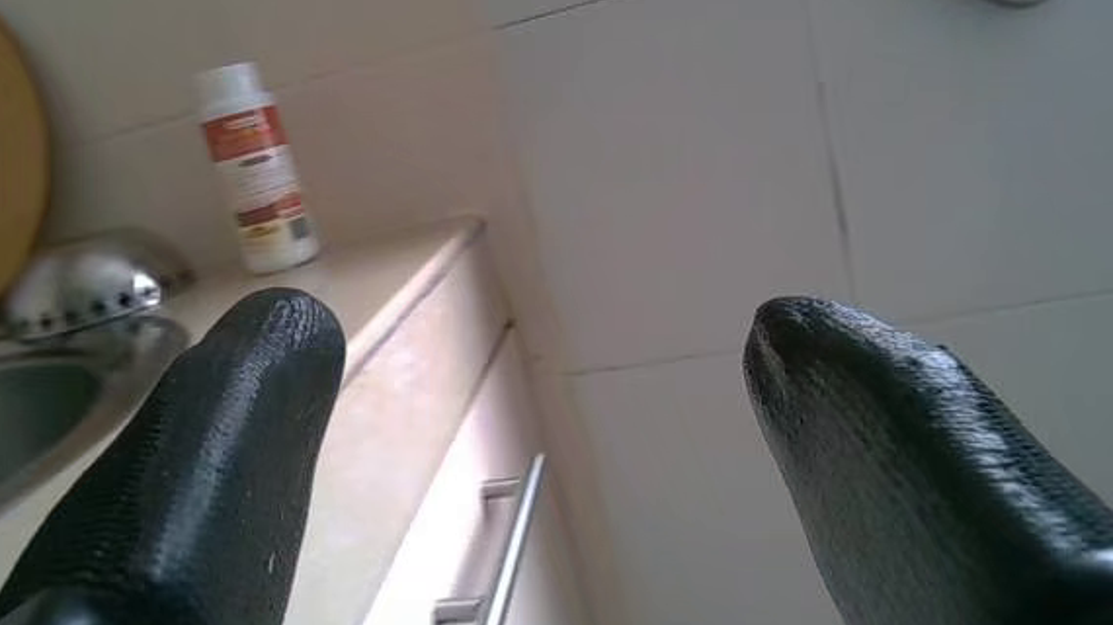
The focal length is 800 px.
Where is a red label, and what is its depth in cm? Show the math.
Pixel: (245, 133)
Edge pixels: (207, 143), (278, 123)
Span in the image = sqrt((278 - 207)**2 + (143 - 123)**2) = 74 px
Real span ~ 4.6 cm
Depth = focal length * real span / span in the image = 800 * 4.6 / 74 = 49.7 cm
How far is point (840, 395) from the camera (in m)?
0.078
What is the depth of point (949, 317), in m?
0.507
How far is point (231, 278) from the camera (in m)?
0.543
